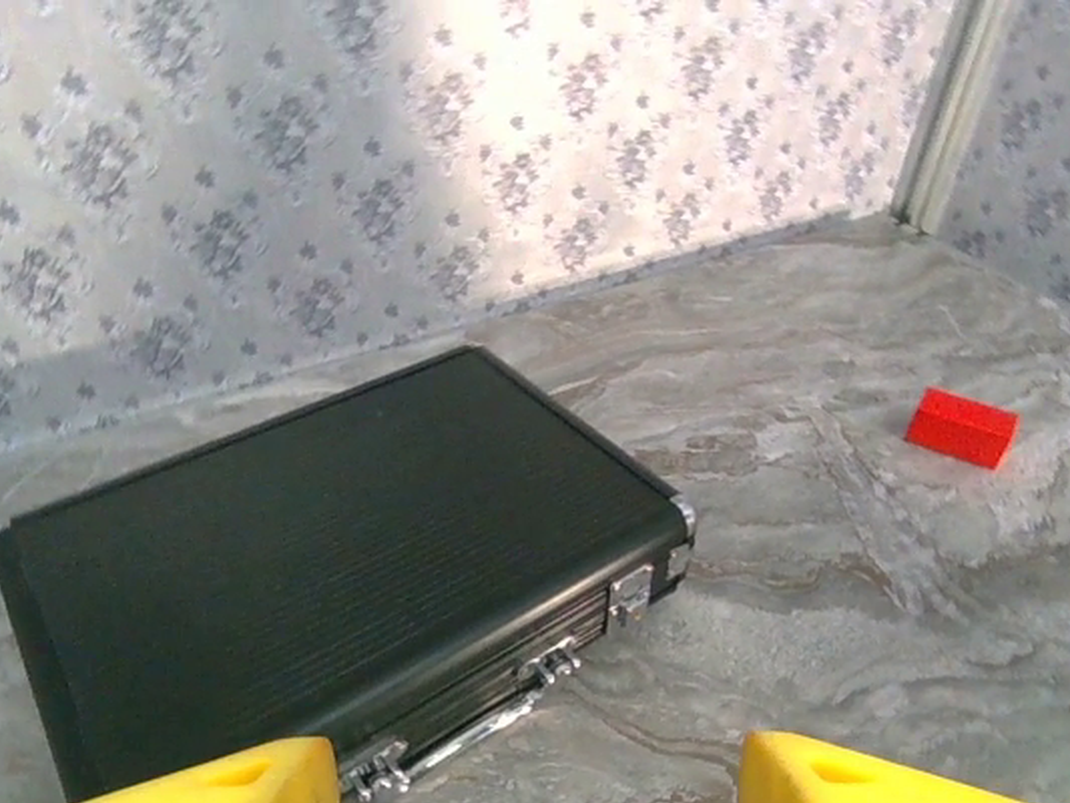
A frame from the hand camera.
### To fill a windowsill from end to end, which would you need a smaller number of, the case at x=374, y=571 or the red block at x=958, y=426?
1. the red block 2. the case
2

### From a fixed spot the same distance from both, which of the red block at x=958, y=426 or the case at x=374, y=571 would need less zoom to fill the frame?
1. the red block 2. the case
2

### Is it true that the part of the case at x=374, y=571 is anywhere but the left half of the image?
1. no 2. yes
1

